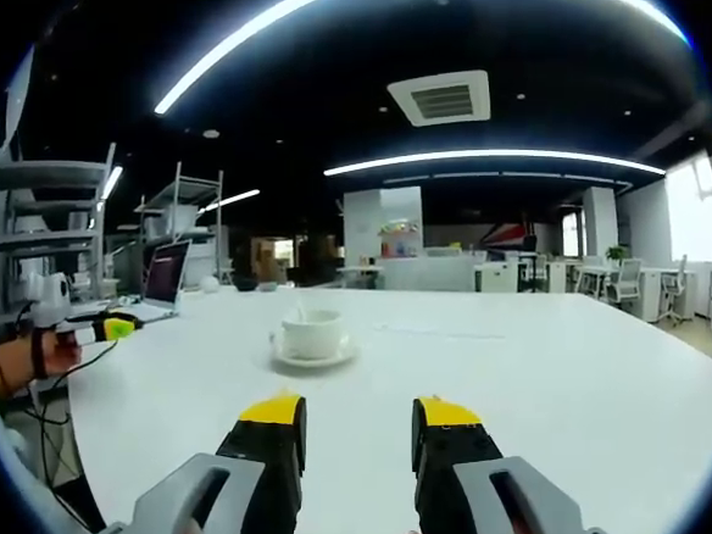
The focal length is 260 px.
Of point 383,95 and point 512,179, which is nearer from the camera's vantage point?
point 383,95

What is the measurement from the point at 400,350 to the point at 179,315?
73.1cm

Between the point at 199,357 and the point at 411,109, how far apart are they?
9.093ft

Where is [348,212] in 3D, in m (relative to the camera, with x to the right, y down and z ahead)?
(-0.181, -1.245, 5.822)

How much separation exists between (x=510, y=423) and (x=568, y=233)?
6.221 meters

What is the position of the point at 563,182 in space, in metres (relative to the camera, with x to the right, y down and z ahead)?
(4.473, -1.902, 4.001)

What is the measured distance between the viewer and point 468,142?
314.4 centimetres

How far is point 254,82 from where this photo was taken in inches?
74.55

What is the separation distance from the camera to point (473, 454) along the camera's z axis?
58mm

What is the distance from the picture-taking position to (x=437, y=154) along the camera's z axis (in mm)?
3573

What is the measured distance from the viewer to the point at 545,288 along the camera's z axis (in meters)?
4.332

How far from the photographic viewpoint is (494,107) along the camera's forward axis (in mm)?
2185

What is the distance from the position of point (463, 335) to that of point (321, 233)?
213.71 inches

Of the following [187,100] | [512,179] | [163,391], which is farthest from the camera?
[512,179]

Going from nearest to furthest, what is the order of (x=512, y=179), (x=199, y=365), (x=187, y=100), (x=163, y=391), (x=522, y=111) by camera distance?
(x=163, y=391)
(x=199, y=365)
(x=187, y=100)
(x=522, y=111)
(x=512, y=179)

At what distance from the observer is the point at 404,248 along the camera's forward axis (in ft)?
13.748

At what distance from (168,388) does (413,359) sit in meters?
0.370

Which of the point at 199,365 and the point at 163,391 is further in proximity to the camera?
the point at 199,365

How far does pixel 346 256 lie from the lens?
19.157ft

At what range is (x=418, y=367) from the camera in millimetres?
348

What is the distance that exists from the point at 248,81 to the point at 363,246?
4.310 m

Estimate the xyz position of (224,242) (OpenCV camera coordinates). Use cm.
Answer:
(-286.6, -57.1, 512.0)
